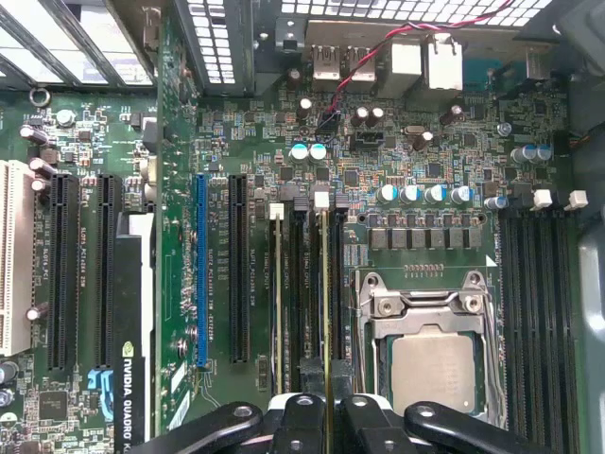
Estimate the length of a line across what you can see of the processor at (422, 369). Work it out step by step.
Physical size ≈ 4.3 cm
Endpoints: (391, 371), (473, 367)
Size in pixels = √((473 - 391)² + (371 - 367)²) = 82 px
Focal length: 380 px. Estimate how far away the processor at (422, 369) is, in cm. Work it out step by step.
Distance from the camera = focal length · physical size / size in pixels = 380 · 4.3 / 82 = 19.9 cm
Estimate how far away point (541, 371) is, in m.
0.199
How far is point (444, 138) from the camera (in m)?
0.203
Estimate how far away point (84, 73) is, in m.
0.170
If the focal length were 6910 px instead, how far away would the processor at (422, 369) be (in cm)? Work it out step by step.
Distance from the camera = focal length · physical size / size in pixels = 6910 · 4.3 / 82 = 362.4 cm
